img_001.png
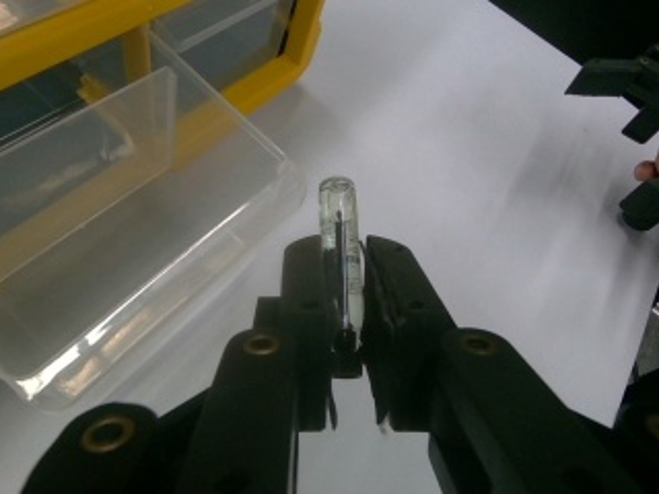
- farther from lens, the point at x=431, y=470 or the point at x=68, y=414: point at x=431, y=470
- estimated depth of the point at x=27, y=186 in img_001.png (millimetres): 162
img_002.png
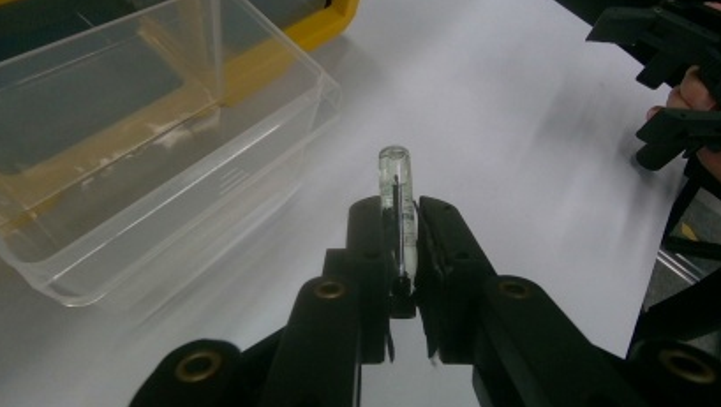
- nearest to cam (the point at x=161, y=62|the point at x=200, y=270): point at x=161, y=62
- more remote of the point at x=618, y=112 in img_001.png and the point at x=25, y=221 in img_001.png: point at x=618, y=112 in img_001.png
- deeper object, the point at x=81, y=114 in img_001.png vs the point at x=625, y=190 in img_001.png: point at x=625, y=190 in img_001.png
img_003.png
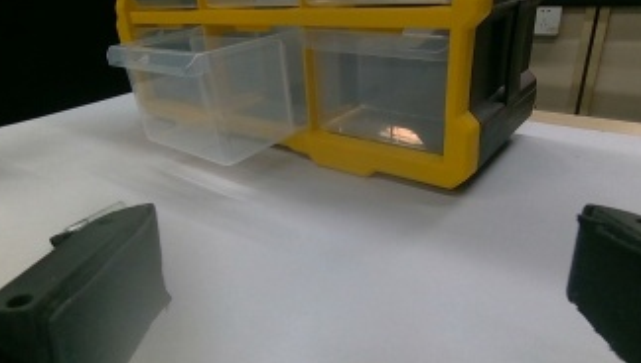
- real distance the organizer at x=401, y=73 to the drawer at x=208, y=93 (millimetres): 129
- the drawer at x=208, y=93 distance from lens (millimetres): 282
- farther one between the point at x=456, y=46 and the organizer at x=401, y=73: organizer at x=401, y=73
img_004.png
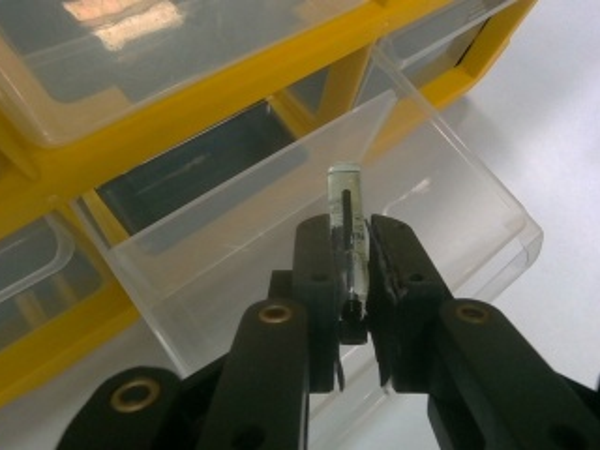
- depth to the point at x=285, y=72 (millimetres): 130
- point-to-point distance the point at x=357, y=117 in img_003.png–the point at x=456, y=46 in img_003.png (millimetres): 99
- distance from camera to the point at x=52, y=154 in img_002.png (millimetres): 164
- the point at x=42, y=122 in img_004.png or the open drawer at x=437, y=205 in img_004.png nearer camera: point at x=42, y=122 in img_004.png
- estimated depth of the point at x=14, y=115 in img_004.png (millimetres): 89
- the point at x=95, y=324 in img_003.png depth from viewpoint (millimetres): 65
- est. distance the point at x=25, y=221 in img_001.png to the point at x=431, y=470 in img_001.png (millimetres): 232
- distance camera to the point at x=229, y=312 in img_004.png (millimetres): 210
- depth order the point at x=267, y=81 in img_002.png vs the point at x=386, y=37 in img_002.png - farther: point at x=386, y=37 in img_002.png
